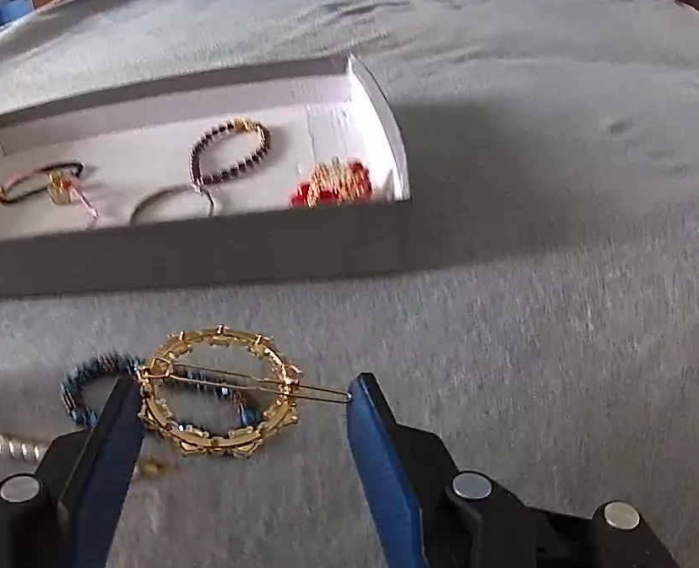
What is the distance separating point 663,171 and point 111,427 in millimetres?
329

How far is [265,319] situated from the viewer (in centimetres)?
20.2

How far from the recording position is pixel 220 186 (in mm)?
276

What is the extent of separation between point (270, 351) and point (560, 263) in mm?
141

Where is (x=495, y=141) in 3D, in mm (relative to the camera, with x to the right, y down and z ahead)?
(96, -88, 315)

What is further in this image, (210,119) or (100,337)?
(210,119)

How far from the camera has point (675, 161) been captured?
0.292 metres

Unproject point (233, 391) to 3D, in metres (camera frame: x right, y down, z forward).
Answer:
(-0.039, 0.037, 0.173)

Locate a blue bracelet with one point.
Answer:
(89, 377)

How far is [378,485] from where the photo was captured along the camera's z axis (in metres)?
0.094

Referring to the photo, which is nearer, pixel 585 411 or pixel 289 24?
pixel 585 411

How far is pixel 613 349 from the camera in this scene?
0.598 feet

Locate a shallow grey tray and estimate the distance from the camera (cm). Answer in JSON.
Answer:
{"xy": [121, 272], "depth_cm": 20.5}

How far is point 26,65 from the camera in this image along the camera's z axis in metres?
0.562

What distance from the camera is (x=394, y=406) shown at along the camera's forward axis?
0.557 feet

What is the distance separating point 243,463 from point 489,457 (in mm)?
76

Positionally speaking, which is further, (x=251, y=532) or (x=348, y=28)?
(x=348, y=28)

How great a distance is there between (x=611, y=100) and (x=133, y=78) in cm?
45.0

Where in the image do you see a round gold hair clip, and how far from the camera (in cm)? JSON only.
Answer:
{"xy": [219, 398], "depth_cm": 17.2}

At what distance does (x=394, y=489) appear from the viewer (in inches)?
3.34
